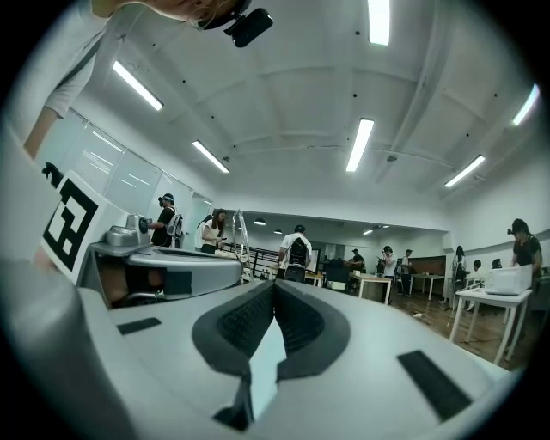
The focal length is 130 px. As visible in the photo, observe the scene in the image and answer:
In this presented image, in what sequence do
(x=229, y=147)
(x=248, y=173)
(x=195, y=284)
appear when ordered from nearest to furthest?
(x=195, y=284) → (x=229, y=147) → (x=248, y=173)

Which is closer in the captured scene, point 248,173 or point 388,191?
point 388,191

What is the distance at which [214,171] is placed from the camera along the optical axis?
4.784 m

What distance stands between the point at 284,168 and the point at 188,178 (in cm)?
333.1

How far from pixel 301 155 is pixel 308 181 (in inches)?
33.16

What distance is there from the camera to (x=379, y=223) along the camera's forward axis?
293.1 centimetres

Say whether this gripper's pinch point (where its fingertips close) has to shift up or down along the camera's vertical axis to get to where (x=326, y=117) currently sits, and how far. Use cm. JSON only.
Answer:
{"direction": "up", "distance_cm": 219.3}

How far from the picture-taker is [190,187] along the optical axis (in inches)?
157.83

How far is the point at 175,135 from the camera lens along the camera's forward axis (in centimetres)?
304.3

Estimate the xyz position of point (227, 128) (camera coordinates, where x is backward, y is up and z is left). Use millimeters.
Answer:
(-2984, 2394, 1258)

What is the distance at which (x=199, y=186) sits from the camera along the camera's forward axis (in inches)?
171.99

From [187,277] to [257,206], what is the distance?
4264 mm

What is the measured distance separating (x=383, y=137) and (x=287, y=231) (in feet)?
14.099

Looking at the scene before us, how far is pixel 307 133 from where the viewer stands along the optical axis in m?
2.770

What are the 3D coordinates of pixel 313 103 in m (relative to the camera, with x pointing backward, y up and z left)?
(-2.052, 2.285, -0.782)

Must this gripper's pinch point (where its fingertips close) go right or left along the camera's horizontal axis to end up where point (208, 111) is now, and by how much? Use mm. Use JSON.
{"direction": "left", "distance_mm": 1600}

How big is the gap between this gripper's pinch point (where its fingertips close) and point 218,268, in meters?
0.046

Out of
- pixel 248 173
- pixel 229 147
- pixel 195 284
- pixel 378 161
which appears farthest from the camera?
pixel 248 173

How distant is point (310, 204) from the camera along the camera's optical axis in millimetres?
3733

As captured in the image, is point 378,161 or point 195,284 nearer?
point 195,284

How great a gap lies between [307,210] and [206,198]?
3.780m

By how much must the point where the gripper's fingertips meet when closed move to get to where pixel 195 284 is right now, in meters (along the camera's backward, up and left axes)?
(0.012, -0.005, 0.060)

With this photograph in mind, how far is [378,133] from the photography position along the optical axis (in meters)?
2.027

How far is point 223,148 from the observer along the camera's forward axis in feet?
12.069

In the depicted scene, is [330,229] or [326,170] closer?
[326,170]

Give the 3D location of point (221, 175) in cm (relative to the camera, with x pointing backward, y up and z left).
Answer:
(-501.0, 172.5, 217.9)

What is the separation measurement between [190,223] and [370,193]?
5.963m
